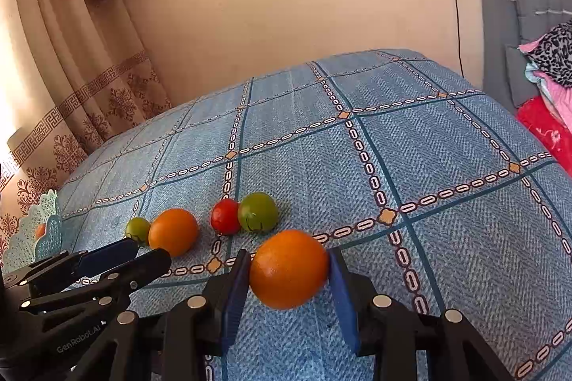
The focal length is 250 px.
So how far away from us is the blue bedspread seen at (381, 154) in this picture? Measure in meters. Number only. 0.190
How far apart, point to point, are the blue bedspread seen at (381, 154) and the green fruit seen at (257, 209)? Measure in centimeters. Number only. 11.0
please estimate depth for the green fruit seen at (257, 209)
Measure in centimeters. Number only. 16.0
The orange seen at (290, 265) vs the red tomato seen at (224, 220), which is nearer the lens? orange
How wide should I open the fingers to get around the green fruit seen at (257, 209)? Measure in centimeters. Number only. 2.8
